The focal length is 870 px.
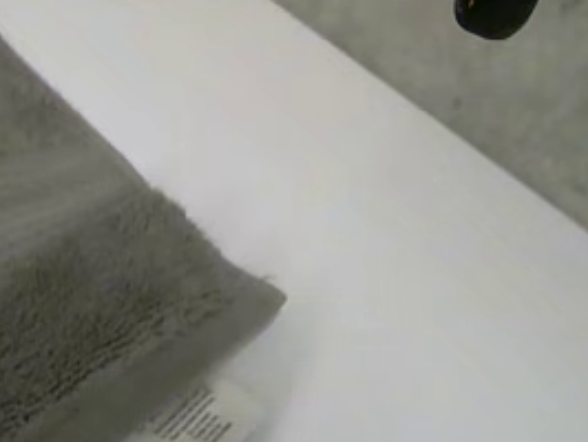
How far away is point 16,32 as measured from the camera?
38.6 centimetres

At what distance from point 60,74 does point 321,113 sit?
0.560 ft

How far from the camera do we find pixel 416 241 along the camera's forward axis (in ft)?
1.451

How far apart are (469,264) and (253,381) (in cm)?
19.4

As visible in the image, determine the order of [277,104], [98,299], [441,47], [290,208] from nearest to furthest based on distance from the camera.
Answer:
[98,299], [290,208], [277,104], [441,47]

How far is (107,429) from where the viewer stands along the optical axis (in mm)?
242

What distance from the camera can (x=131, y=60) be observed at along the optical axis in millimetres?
427

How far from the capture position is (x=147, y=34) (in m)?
0.457

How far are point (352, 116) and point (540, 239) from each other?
0.430 ft

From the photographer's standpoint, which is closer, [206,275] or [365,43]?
[206,275]

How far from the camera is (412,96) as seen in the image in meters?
0.600

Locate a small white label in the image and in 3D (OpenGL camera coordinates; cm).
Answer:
(200, 432), at (-2.9, -6.4, -26.3)

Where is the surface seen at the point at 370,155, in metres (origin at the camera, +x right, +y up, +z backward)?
(0.040, 0.036, -0.493)

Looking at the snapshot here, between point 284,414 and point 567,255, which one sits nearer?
point 284,414

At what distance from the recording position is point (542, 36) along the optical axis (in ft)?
1.854

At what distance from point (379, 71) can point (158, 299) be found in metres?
0.350

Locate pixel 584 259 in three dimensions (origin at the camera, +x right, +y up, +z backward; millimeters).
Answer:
(171, -23, -557)

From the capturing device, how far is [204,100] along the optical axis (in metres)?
0.438
